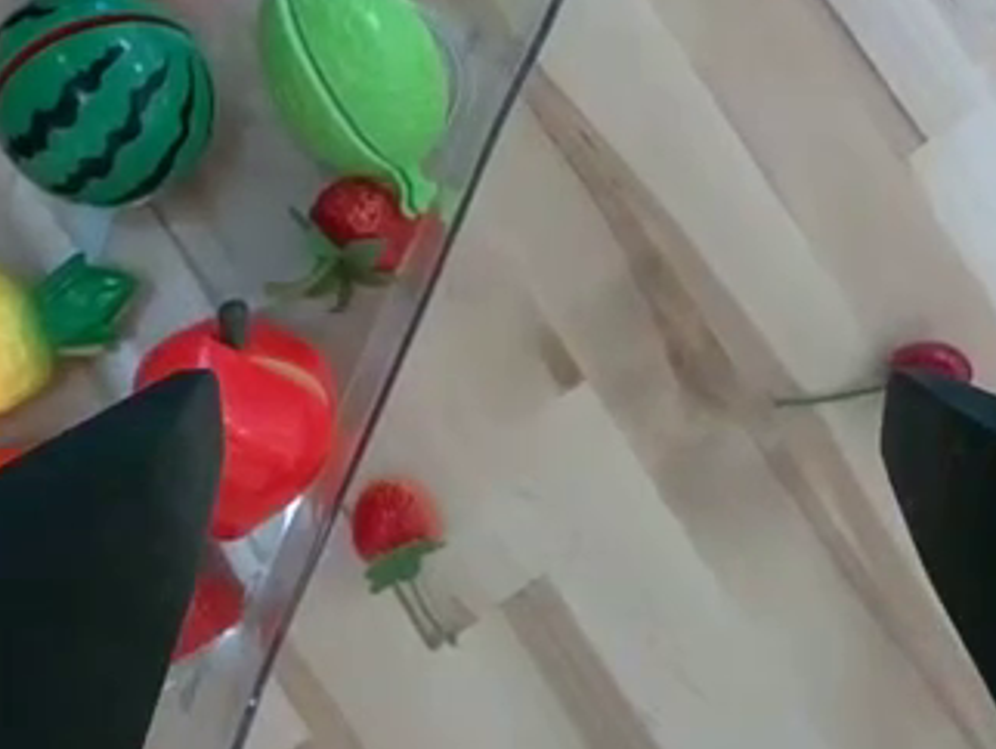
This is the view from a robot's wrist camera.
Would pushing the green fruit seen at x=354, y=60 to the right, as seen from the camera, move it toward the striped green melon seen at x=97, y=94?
No.

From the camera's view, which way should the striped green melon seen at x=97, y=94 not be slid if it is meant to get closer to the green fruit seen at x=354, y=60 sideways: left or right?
Left.

